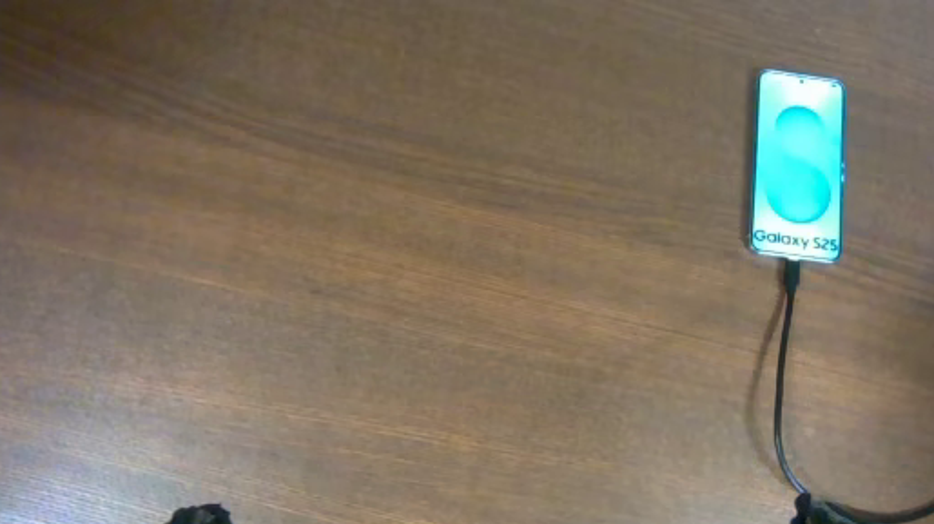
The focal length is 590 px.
From the image, the width of the phone located at (800, 165) is estimated at 7.0 cm.
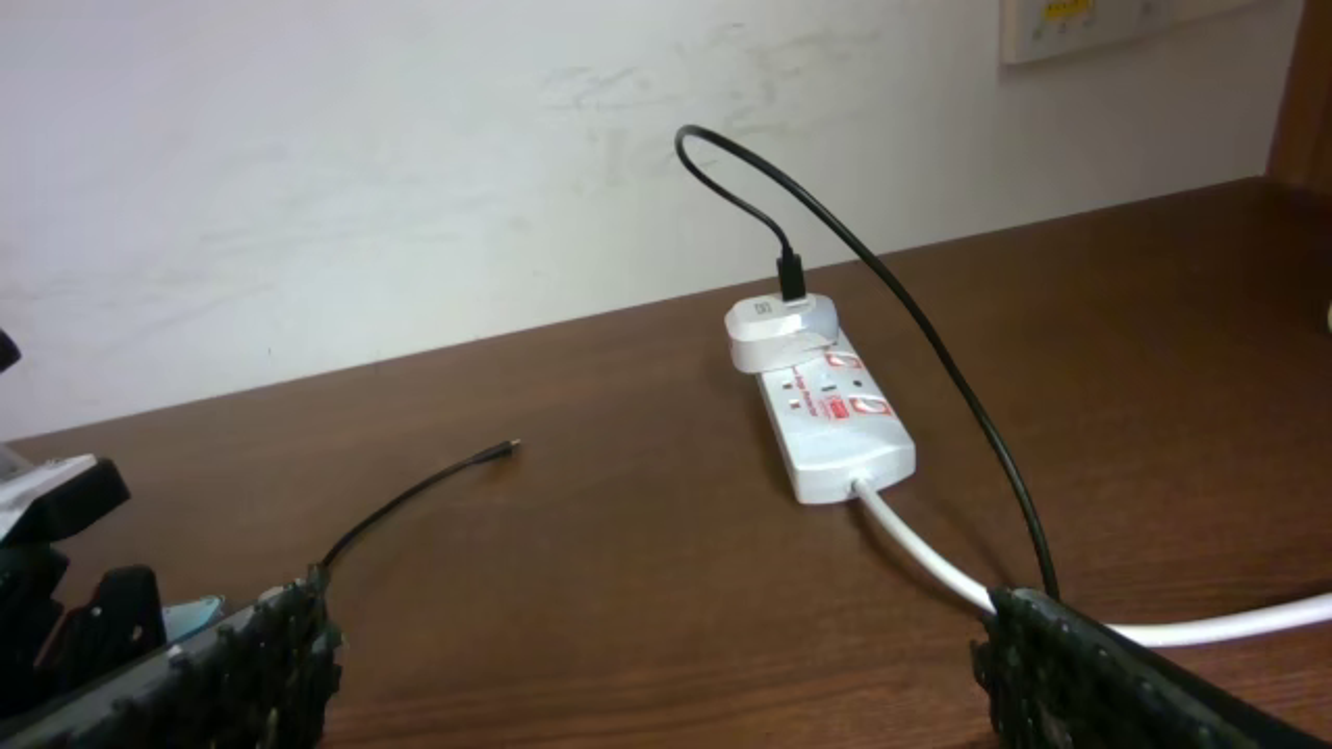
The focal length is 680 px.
From the image, the width of the white adapter located at (783, 331) is estimated at 4.6 cm.
